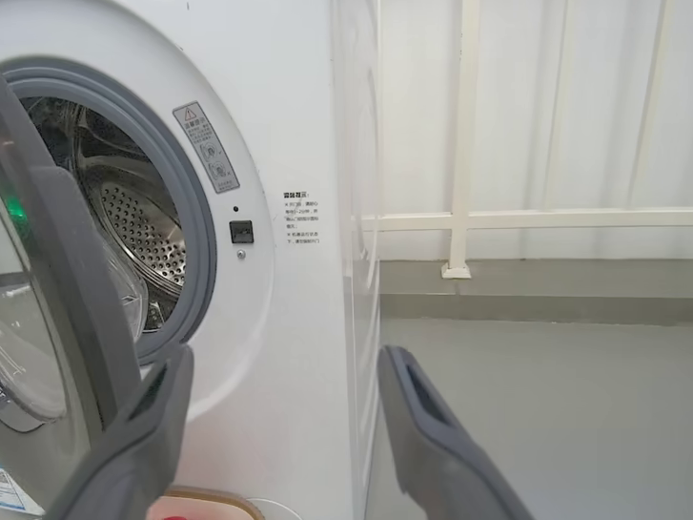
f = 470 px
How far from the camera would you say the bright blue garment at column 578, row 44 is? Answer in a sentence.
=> There isn't a bright blue garment in this view.
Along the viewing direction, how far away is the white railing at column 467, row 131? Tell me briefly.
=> Depth: 1.3 meters.
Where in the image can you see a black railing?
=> The camera can't see the black railing from here.
